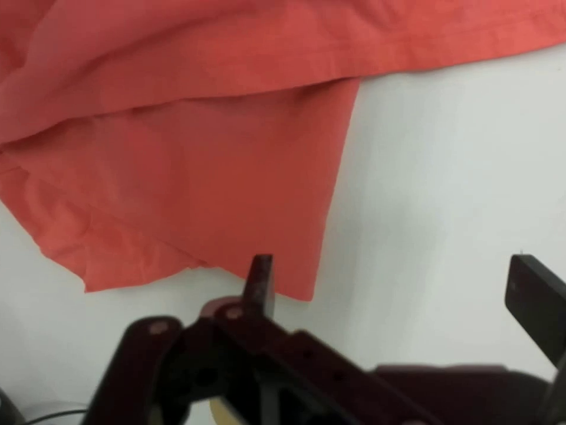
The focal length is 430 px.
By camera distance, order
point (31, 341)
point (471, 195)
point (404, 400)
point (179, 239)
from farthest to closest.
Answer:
point (31, 341) > point (179, 239) > point (471, 195) > point (404, 400)

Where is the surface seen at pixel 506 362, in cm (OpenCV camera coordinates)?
(17.6, 11.8, 33.2)

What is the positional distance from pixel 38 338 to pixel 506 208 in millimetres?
437

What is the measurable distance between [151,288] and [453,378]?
1.059 feet

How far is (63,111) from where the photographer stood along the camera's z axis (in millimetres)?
268

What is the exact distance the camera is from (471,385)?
8.9 cm

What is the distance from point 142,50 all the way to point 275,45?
0.07m

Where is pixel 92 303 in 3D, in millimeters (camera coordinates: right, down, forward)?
(-172, 82, 400)

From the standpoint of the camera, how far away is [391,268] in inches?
12.34

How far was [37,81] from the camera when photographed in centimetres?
25.4

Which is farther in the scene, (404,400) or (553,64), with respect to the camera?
(553,64)

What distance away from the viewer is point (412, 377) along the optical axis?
93 mm

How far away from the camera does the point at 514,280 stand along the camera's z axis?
15.0 centimetres

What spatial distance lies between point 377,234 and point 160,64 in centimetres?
17.7

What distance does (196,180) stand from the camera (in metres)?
0.30

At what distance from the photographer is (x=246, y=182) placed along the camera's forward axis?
0.29m

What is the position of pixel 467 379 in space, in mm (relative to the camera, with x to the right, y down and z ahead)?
(40, 36, 91)

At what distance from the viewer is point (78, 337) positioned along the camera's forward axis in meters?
0.42

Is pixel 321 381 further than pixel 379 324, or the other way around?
pixel 379 324

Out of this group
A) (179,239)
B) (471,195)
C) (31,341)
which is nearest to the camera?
(471,195)

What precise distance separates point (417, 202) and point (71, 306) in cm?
32.2

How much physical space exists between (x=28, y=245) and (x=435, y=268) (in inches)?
13.28

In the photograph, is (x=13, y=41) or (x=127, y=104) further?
(x=13, y=41)
